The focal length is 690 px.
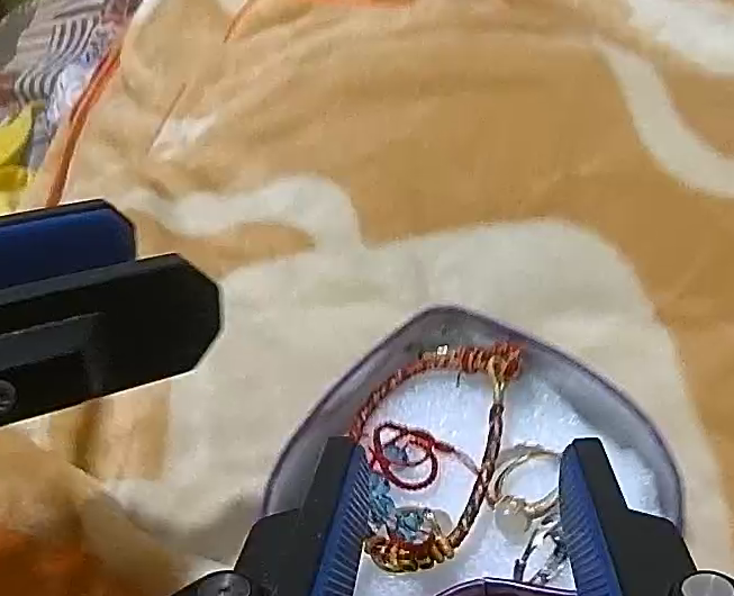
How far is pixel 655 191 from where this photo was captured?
231 mm

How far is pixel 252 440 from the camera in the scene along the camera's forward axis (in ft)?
0.713

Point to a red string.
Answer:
[413,450]

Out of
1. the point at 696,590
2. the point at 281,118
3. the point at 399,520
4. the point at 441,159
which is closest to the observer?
the point at 696,590

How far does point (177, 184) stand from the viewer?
0.307 metres

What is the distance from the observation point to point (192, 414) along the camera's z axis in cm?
22.8

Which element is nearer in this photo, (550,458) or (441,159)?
(550,458)

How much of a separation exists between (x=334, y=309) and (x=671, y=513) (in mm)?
140

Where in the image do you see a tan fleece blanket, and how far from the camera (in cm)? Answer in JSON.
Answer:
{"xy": [703, 218], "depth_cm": 22.2}

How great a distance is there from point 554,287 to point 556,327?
0.048ft

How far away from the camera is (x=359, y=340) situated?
0.775ft

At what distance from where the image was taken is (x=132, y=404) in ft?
0.773

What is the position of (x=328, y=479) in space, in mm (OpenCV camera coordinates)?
(-7, 29, 111)

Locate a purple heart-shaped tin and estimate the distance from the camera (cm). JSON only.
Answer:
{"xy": [592, 381], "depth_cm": 17.3}

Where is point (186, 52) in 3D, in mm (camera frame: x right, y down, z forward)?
(-147, -191, 513)

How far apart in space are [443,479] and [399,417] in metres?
0.025

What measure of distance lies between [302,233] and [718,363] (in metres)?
0.159

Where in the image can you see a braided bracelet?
(465,514)

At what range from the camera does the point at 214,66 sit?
18.78 inches

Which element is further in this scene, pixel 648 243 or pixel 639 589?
pixel 648 243

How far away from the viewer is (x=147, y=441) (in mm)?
225
